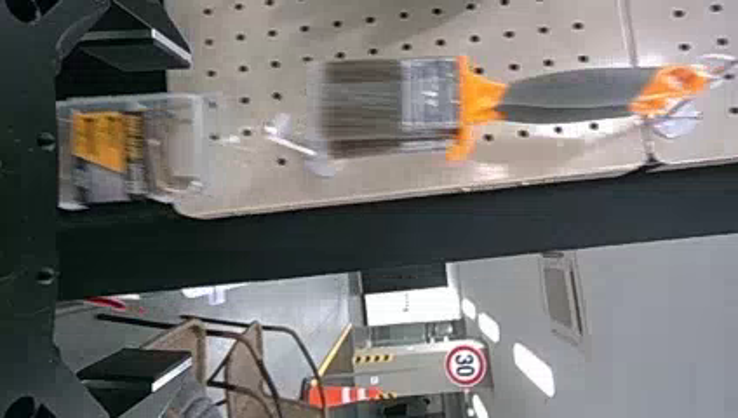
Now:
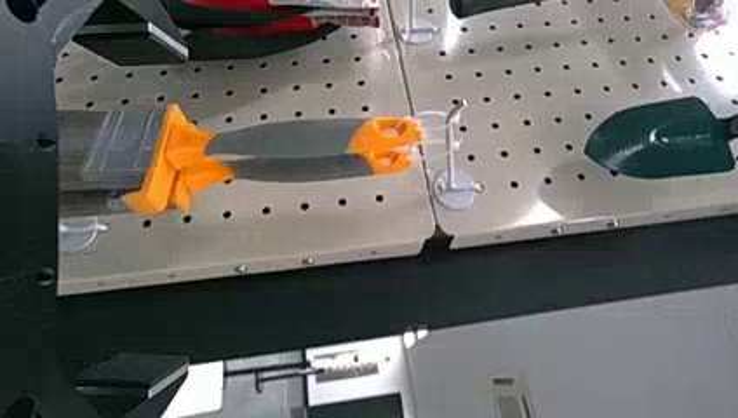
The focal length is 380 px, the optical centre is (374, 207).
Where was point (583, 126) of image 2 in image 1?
out of view
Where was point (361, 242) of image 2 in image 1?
[577, 169]
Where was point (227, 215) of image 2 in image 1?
hidden
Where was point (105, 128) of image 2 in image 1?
[410, 81]
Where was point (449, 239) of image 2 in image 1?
[659, 165]
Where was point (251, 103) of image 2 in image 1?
[459, 22]
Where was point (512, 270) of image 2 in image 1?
[708, 194]
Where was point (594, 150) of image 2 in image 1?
out of view
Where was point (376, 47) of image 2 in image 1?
out of view
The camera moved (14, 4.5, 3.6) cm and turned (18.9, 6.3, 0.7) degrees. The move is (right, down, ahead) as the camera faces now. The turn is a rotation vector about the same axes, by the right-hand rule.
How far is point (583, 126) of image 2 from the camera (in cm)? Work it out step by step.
Match in image 1: out of view, so can't triangulate
Depth ≈ 33.1 cm
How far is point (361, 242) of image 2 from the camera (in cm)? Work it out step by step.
Match in image 1: (577, 169)
Lens distortion: small
Without the rotation = (577, 169) rotated by (-18.9, -6.3, -0.7) degrees = (530, 293)
Shift in x = 530 - 361 = 169 px
Pixels from centre = 530 - 374 = 156 px
Depth = (focal length * move right - pixels from centre * move ahead) / shift = (380 * 14 - 156 * 3.6) / 169 = (5320 - 561.6) / 169 = 4758.4 / 169 = 28.2 cm
